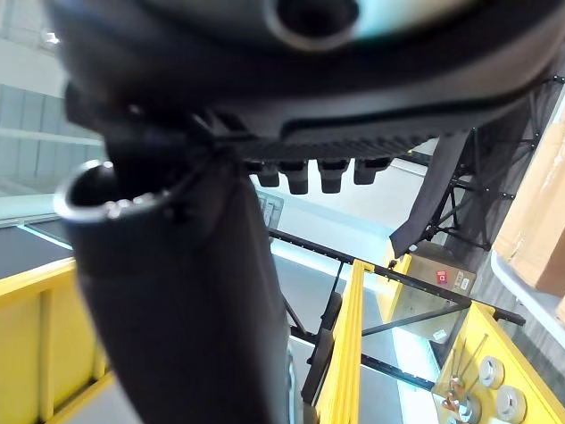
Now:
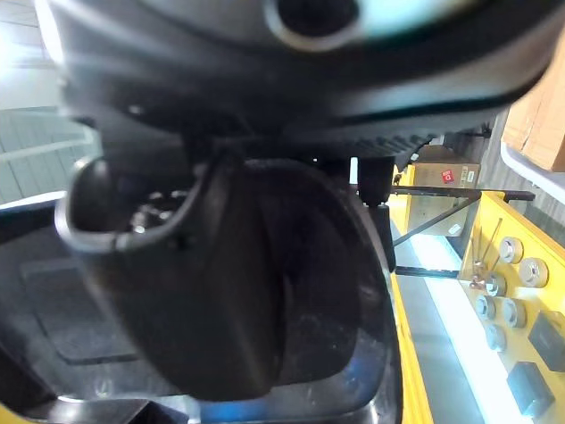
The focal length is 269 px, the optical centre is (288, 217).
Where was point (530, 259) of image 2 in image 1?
[510, 388]
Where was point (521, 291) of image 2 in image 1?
[494, 423]
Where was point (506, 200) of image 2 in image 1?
[496, 317]
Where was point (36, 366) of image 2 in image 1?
out of view
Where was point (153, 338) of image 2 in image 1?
on the gripper
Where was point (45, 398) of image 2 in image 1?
out of view
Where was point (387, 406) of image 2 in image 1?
out of view
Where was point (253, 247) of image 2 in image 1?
moved
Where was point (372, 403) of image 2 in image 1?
out of view
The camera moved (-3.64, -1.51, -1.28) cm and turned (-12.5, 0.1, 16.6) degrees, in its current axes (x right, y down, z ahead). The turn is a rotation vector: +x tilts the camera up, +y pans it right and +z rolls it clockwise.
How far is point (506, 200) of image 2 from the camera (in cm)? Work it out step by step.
Same point in image 1: (496, 317)
Lens distortion: small
Without the rotation = (496, 317) rotated by (12.5, -0.1, -16.6) degrees = (500, 195)
Disparity in x = 500 - 506 = -6 px, too small to triangulate
Depth ≈ 102.5 cm
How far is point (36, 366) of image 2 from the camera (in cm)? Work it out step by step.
Same point in image 1: out of view, so can't triangulate
Depth ≈ 13.2 cm
